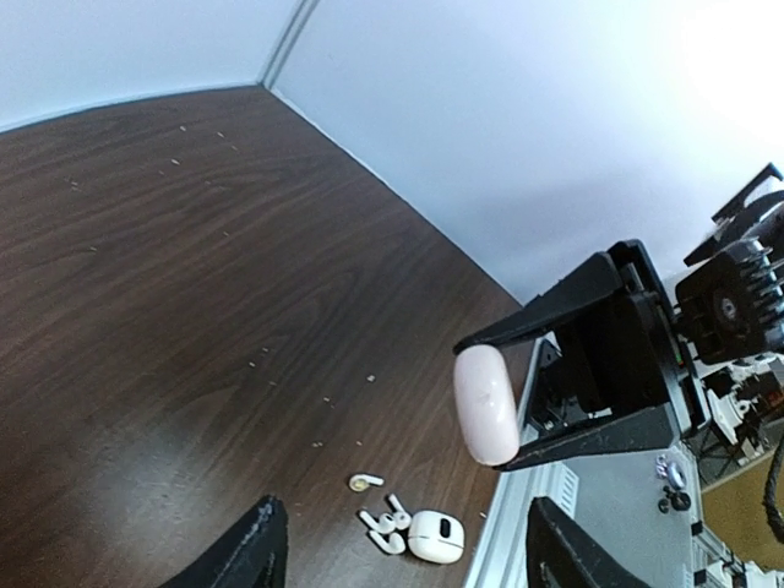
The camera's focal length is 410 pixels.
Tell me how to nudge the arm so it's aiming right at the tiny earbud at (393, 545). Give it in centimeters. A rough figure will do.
1 centimetre to the left and 22 centimetres down in the gripper's own frame.
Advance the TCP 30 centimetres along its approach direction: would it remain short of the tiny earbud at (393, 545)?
No.
